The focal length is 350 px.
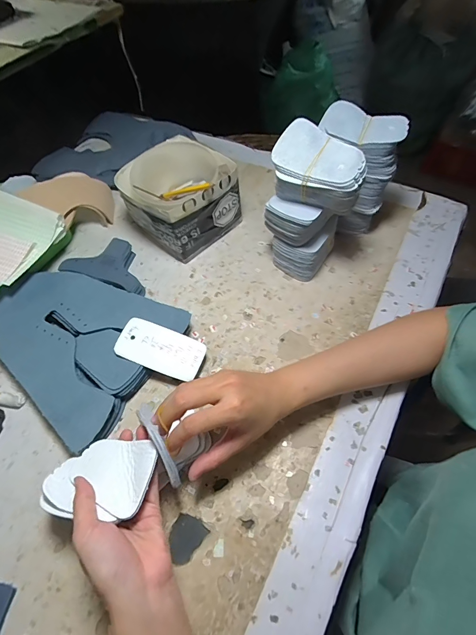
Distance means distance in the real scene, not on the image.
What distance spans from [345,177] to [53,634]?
518mm

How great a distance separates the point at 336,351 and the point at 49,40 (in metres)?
0.824

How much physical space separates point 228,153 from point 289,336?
41.3cm

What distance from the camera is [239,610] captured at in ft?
1.023

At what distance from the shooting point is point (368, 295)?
0.475m

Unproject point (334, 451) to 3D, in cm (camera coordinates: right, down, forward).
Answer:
(10.4, 14.5, 37.5)

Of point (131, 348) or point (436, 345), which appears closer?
point (436, 345)

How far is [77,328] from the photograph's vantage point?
17.45 inches

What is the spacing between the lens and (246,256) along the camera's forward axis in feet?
1.736

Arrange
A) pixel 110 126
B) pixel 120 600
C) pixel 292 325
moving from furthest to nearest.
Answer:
1. pixel 110 126
2. pixel 292 325
3. pixel 120 600

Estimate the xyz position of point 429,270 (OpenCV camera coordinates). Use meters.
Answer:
(0.266, -0.065, 0.484)

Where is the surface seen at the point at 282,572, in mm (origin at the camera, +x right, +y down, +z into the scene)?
(41, 236, 323)

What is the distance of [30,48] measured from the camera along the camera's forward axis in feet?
2.237

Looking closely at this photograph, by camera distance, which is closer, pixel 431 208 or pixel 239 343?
pixel 239 343

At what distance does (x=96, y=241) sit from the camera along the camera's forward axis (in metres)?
0.570

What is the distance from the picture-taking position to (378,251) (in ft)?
1.678

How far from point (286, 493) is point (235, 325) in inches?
8.25

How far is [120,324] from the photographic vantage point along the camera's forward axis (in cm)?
44.1

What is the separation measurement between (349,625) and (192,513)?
0.197 metres

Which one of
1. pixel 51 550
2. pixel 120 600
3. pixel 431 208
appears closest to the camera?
pixel 120 600

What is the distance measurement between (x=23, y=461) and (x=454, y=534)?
16.54 inches

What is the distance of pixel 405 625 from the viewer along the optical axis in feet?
0.791

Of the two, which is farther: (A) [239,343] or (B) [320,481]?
(A) [239,343]
